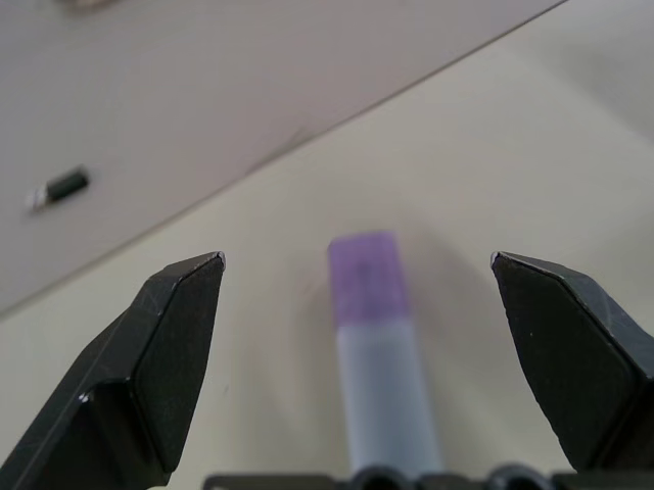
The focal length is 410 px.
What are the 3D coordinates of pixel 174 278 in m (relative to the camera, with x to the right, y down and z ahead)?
(-0.029, 0.006, 0.077)

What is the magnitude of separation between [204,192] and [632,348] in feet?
0.633

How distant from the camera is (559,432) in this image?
76 millimetres

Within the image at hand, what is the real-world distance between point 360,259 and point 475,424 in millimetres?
67

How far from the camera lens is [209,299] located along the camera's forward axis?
9.4 centimetres

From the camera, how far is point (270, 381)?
14.4 cm

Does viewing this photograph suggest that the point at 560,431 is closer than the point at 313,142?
Yes

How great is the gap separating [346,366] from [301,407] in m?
0.022

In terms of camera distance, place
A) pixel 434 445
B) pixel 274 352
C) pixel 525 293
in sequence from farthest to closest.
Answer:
pixel 274 352 → pixel 434 445 → pixel 525 293

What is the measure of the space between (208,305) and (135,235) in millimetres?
137

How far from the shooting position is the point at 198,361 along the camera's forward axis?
0.277 feet

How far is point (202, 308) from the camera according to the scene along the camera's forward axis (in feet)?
0.290

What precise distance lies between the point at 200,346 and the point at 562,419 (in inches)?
2.88

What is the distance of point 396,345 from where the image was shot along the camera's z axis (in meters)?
0.136

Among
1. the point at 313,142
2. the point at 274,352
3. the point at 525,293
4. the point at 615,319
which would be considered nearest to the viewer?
the point at 615,319

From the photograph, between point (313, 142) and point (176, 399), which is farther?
point (313, 142)

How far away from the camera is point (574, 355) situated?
0.071 metres

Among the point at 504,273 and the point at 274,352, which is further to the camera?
the point at 274,352

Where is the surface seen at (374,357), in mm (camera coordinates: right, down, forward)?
(16, 36, 134)

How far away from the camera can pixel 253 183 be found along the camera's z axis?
20.8cm

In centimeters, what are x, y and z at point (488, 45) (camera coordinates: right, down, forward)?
(9.2, -11.4, 22.4)

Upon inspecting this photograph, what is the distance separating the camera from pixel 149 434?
6.4cm
